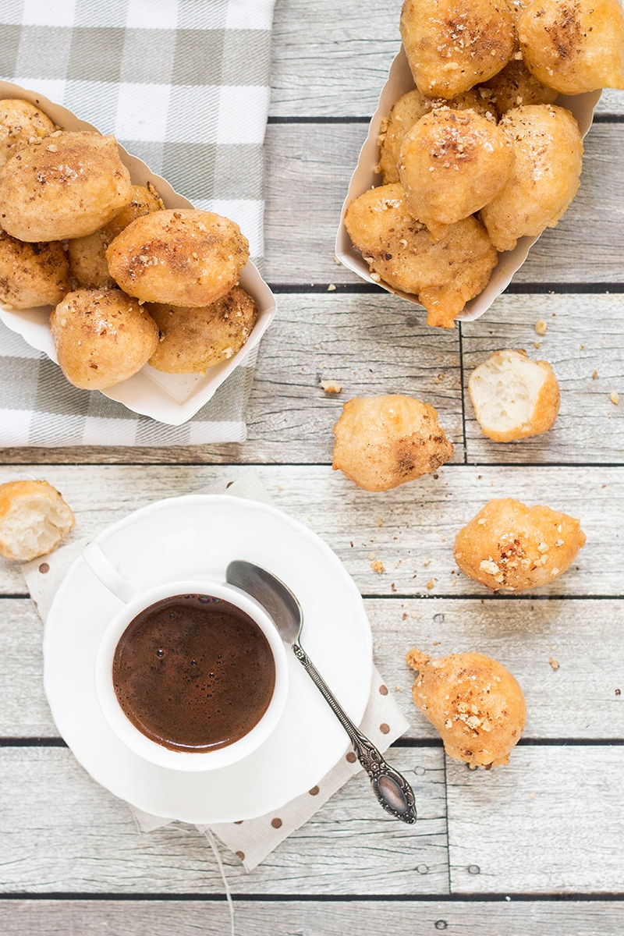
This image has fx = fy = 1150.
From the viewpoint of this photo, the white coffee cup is 0.456 m away.
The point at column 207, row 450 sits 0.531 m from the camera.
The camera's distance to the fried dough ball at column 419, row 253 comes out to 0.485 m.
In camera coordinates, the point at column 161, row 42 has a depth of 0.532 m.
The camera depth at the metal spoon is 0.488 m.
